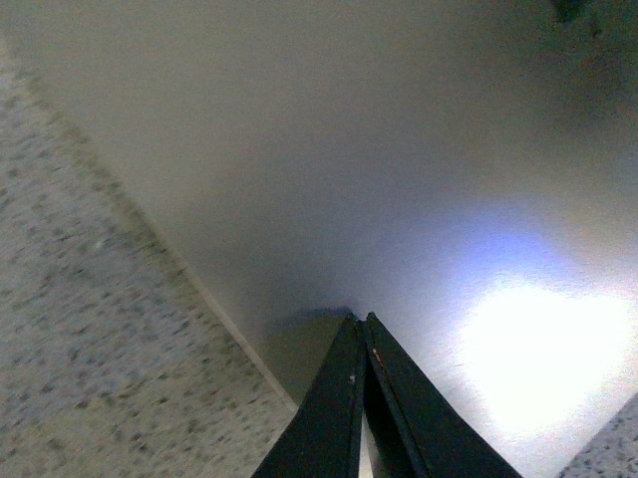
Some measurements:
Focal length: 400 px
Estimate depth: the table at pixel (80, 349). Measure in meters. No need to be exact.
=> 0.11
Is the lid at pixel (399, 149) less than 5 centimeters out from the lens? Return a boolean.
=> False
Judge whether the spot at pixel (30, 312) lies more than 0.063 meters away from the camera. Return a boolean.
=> True
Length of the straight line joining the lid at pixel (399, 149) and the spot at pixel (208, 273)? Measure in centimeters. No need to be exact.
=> 6
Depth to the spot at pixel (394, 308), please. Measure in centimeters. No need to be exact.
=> 11
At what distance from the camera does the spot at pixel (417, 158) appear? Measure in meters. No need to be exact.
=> 0.11
